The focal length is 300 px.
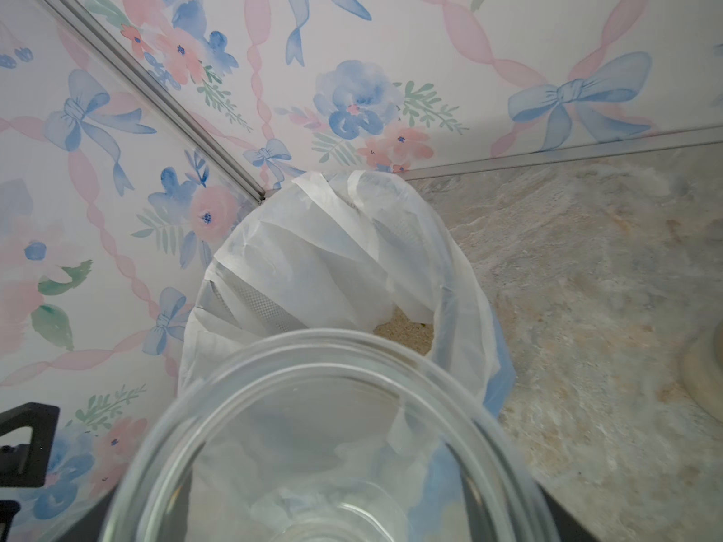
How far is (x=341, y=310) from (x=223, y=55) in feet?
1.55

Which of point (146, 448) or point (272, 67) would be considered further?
point (272, 67)

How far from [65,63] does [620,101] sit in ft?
2.83

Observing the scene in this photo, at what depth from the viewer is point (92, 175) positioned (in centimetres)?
52.3

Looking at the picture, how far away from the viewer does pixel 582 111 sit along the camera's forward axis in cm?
45.2

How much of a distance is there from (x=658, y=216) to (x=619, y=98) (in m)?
0.15

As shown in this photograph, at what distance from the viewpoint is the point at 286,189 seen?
11.19 inches

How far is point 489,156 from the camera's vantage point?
0.56 m

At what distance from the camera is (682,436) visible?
1.024 feet

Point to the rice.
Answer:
(406, 330)

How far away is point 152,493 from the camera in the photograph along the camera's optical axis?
2.26 inches

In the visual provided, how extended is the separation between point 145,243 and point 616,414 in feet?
2.60

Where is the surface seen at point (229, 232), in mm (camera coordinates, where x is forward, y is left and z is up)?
(794, 362, 96)

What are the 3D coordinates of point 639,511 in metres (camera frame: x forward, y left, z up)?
(0.301, -0.249, -0.203)

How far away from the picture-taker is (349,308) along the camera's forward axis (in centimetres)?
38.3

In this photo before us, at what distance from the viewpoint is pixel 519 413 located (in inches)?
14.48

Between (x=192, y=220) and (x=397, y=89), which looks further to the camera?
(x=192, y=220)

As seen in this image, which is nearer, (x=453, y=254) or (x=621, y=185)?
(x=453, y=254)
